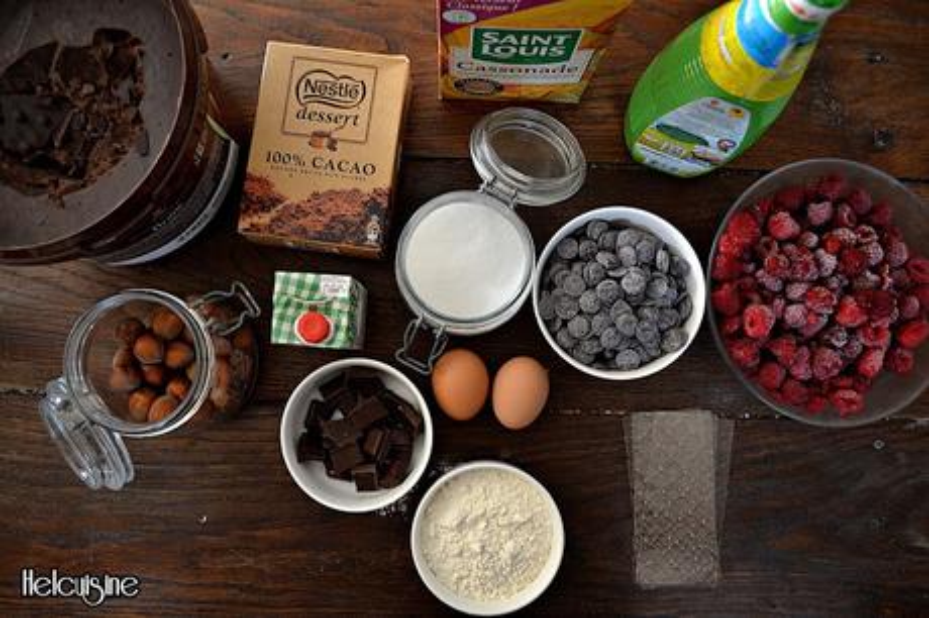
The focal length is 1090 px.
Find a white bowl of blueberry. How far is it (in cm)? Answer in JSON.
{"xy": [618, 293], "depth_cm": 76.3}
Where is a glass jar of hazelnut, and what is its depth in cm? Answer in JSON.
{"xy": [148, 374], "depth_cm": 77.4}
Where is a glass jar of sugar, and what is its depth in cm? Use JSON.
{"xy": [483, 233], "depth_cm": 79.5}
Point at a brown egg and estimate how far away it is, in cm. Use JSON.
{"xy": [461, 384], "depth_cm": 77.2}
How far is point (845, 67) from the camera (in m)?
0.83
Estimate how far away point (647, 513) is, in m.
0.81
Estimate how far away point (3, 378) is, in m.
0.81
